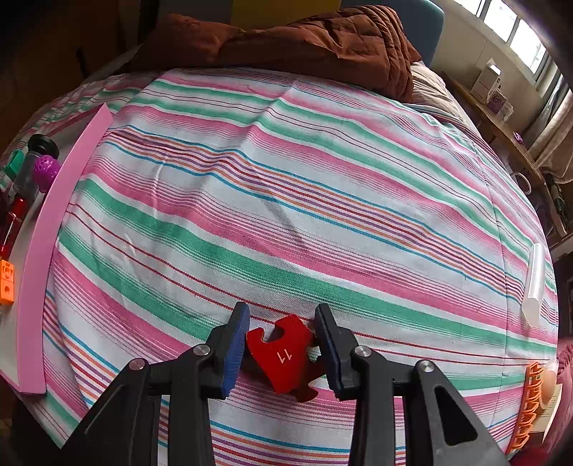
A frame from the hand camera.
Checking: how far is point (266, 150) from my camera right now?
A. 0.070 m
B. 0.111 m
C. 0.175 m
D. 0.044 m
C
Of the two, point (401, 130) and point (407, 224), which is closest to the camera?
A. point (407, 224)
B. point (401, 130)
A
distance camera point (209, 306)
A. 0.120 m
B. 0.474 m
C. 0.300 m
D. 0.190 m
A
